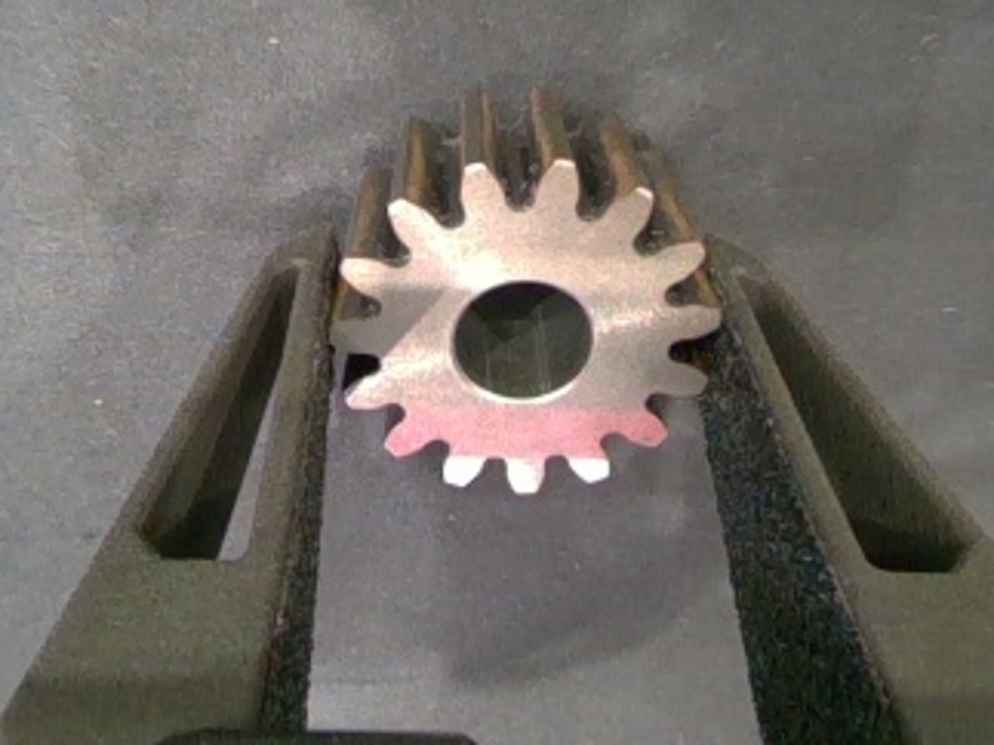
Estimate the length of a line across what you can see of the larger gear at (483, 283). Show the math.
Physical size ~ 4.0 cm
Opposite edges: (349, 250), (695, 337)
Size in pixels = sqrt((695 - 349)**2 + (337 - 250)**2) = 357 px
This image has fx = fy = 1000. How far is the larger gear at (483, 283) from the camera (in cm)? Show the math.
Depth = focal length * physical size / size in pixels = 1000 * 4.0 / 357 = 11.2 cm
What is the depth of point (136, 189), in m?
0.132
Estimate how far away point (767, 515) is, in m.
0.092
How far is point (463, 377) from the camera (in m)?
0.114
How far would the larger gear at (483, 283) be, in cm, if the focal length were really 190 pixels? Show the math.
Depth = focal length * physical size / size in pixels = 190 * 4.0 / 357 = 2.1 cm
